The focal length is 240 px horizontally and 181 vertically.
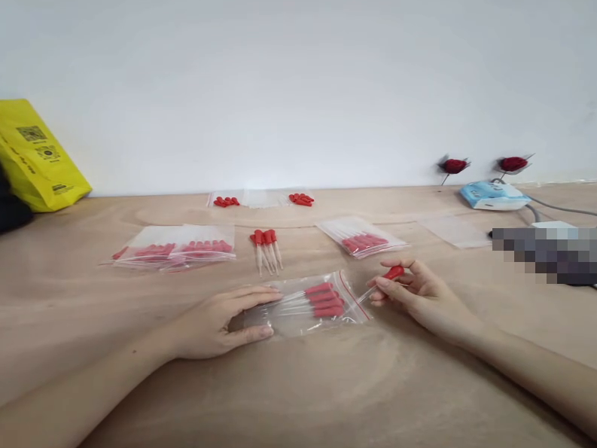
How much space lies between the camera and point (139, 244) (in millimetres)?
393

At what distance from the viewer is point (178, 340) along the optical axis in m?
0.230

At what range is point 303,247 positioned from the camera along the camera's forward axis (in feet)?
1.388

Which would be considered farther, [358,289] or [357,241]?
[357,241]

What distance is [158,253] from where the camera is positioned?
1.196ft

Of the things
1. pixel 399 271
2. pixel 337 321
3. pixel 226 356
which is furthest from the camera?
pixel 399 271

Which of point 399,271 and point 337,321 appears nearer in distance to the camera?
point 337,321

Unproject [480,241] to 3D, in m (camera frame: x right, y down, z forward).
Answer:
(0.333, 0.041, 0.468)

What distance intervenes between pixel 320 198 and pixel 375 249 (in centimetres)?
26.5

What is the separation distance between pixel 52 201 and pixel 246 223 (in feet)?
1.494

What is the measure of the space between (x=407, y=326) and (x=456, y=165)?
593 millimetres

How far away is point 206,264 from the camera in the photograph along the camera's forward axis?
37.3 cm

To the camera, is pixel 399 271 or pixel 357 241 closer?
pixel 399 271

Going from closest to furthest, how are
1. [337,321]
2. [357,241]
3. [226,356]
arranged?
[226,356] < [337,321] < [357,241]

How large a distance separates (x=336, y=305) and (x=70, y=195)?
2.355ft

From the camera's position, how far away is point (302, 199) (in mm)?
579

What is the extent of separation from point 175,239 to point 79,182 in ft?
1.429

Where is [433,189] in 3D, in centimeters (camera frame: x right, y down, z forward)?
(38.2, -13.5, 70.1)

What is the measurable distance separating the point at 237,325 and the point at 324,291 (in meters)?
0.119

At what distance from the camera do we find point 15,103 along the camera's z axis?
1.395ft

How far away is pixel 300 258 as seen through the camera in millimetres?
397

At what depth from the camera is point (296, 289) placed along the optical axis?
1.103ft

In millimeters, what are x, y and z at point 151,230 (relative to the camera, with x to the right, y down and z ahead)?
(-279, 16, 435)
